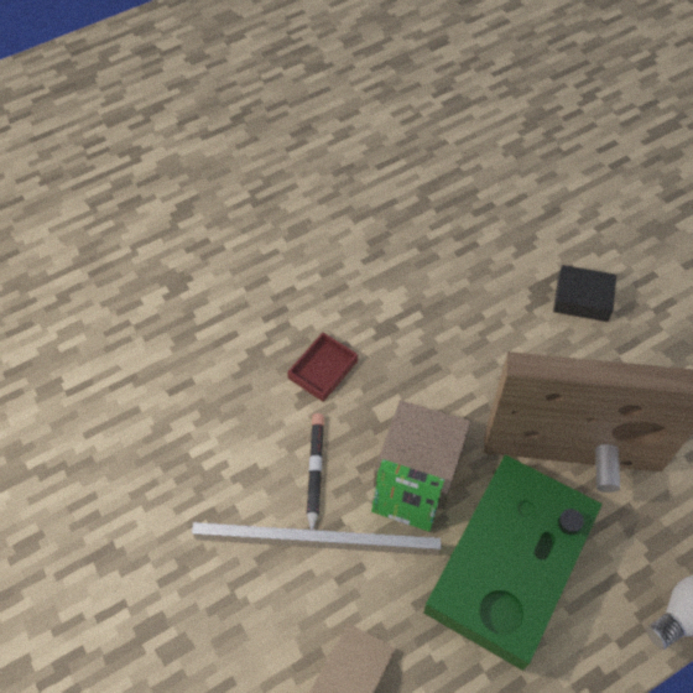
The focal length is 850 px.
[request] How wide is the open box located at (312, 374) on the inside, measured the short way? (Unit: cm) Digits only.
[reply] 4.6
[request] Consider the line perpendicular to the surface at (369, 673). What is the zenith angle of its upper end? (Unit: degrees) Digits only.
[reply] 24
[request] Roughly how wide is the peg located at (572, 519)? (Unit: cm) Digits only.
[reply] 2.3
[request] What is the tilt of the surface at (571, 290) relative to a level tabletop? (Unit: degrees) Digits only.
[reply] 0
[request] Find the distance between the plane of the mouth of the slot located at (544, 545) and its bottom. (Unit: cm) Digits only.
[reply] 1.8
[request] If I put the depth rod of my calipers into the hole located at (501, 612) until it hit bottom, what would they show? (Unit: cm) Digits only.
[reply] 1.2
